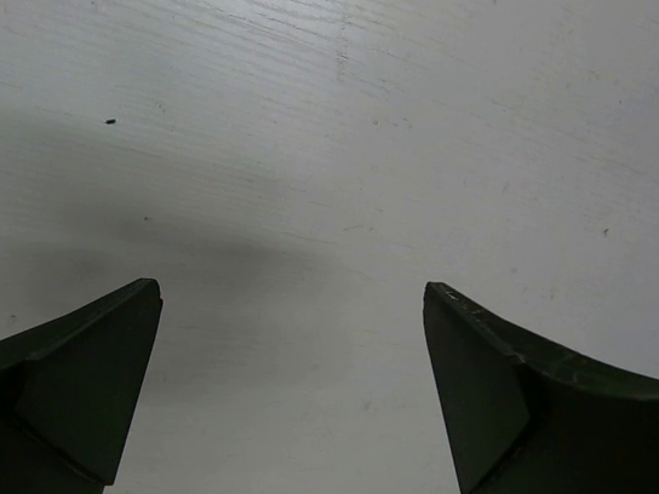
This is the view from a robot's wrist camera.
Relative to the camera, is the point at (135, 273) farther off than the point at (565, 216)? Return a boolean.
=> False
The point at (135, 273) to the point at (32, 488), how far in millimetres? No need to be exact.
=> 143 mm.
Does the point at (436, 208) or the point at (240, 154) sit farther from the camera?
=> The point at (436, 208).
